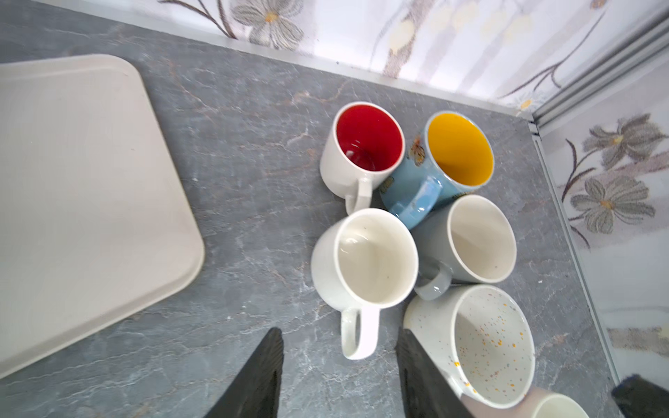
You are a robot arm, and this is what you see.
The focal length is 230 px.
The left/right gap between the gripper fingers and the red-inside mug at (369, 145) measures 3.9 centimeters to the right.
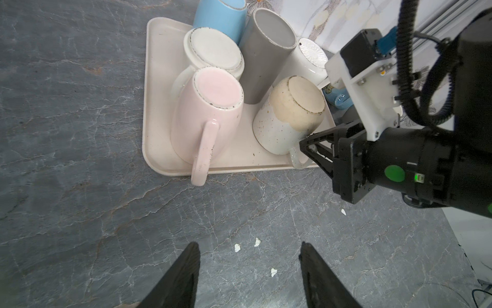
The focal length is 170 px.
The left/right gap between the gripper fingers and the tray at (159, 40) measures 15.2 centimeters to the left.
